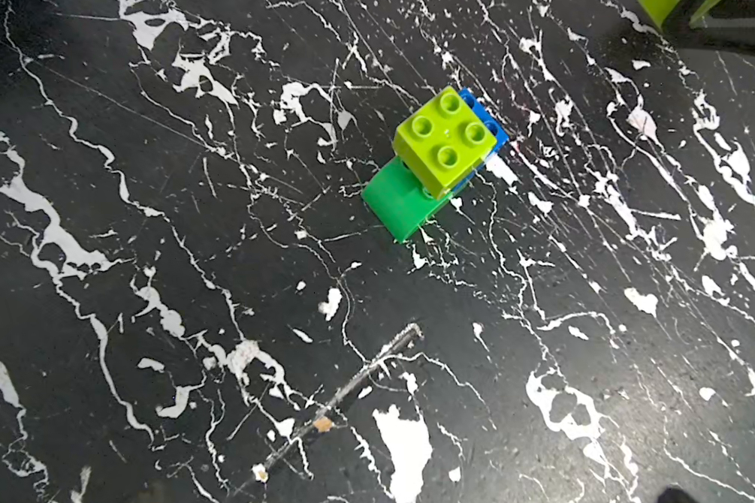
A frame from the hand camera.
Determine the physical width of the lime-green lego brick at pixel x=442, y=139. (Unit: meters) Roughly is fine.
0.03
